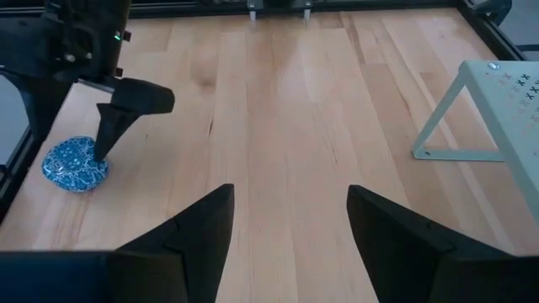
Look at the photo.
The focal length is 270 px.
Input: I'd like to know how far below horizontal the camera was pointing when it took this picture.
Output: approx. 56 deg
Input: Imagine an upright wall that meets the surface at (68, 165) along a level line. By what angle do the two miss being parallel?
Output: approx. 83 deg
